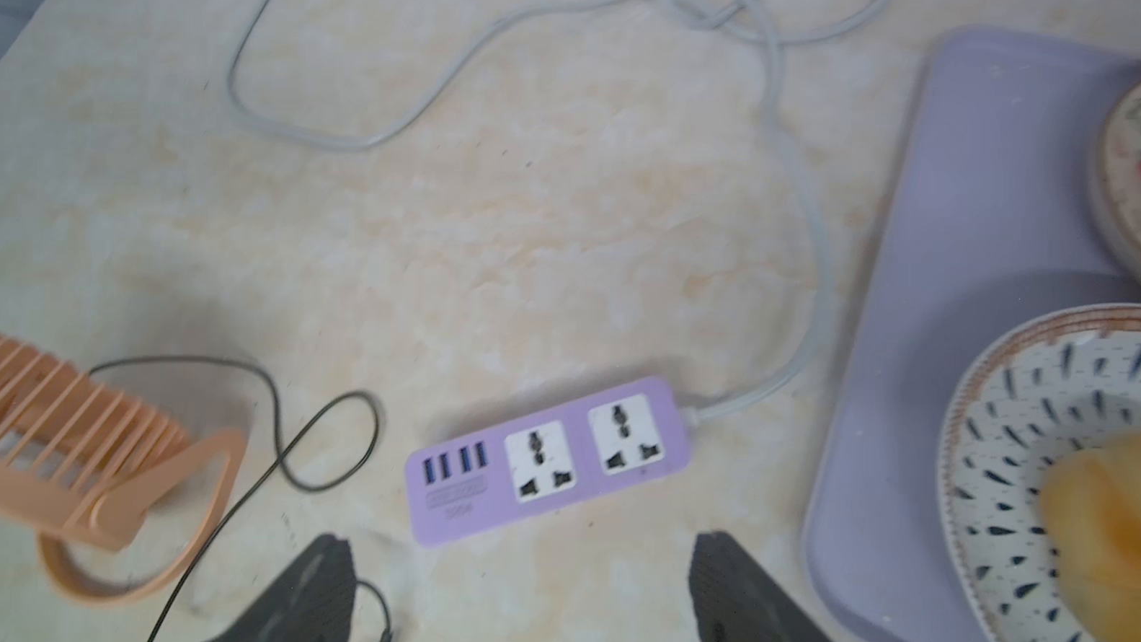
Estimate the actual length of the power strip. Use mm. About 154 millimeters.
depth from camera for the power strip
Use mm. About 261 millimeters.
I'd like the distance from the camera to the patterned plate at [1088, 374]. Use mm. About 245 millimeters.
